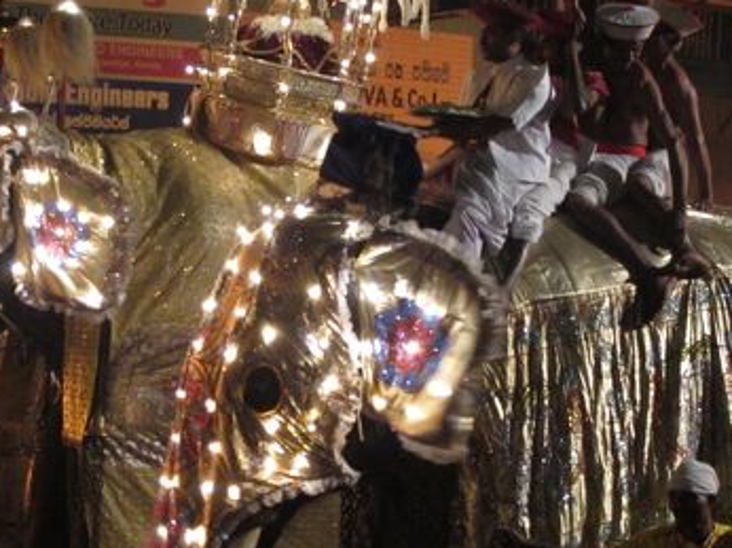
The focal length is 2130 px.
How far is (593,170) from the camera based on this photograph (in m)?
7.85

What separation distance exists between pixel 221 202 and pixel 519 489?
8.40 feet

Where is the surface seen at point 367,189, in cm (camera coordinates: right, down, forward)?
(0, -27, 677)

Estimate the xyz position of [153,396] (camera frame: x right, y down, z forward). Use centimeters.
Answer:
(-87, 50, 870)

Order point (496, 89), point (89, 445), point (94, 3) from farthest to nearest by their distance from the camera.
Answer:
1. point (94, 3)
2. point (89, 445)
3. point (496, 89)

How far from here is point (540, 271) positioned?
23.7 feet

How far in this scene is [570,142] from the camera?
7776mm

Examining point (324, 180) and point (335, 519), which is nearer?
point (324, 180)

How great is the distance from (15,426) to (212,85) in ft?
7.64

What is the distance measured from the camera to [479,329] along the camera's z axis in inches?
253

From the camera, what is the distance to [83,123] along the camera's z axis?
64.4ft

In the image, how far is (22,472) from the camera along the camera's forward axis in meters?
11.0

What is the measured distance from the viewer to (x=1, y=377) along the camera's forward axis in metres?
10.1

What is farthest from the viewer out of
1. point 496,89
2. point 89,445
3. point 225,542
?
point 89,445

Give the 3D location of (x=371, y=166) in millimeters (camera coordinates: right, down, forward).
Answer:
(17, -343, 6761)

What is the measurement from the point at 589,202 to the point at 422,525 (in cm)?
140

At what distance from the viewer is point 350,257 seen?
6408mm

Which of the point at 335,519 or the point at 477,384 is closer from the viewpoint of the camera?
the point at 477,384

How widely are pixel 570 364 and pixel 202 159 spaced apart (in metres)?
2.52

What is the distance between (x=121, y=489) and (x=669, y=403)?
244 cm

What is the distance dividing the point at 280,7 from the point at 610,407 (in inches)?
109

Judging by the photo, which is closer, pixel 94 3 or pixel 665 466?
pixel 665 466

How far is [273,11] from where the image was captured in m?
9.16
